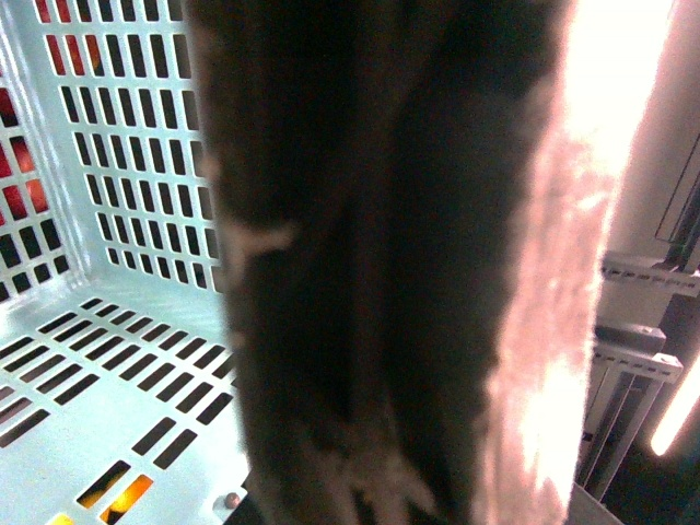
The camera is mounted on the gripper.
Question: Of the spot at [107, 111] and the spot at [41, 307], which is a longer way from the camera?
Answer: spot at [41, 307]

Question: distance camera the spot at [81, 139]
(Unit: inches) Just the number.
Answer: 11.3

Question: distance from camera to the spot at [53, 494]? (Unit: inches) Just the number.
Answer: 7.7

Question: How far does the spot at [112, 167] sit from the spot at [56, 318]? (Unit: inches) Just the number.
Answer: 4.4

